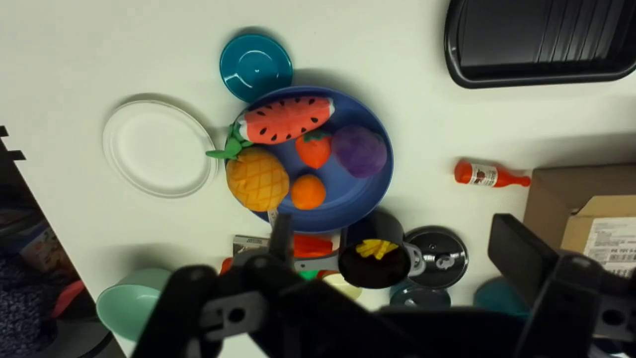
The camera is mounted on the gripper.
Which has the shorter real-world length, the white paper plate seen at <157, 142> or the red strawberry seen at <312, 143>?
the red strawberry
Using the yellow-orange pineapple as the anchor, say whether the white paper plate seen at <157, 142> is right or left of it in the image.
left
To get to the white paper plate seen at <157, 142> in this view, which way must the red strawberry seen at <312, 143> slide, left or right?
left
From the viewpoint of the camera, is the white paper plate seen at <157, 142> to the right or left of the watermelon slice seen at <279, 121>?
left
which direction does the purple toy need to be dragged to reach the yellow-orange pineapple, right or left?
left
